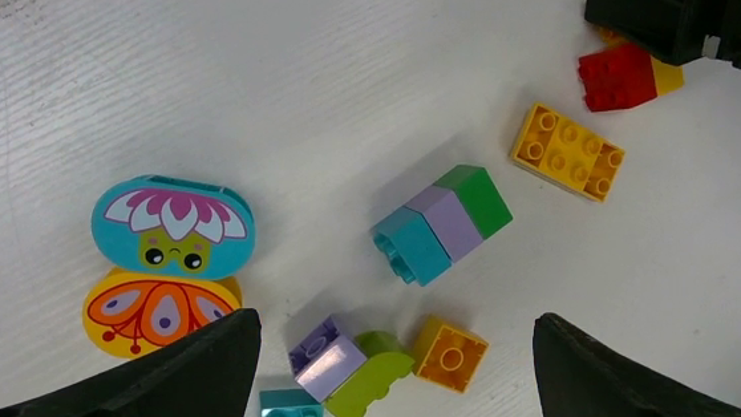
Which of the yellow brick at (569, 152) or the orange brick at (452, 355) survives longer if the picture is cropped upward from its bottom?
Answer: the yellow brick
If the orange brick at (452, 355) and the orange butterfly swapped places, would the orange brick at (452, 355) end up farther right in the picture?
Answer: no
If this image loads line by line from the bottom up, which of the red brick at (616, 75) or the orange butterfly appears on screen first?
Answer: the orange butterfly
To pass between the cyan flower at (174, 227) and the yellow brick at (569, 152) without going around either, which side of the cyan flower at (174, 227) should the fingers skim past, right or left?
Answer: right
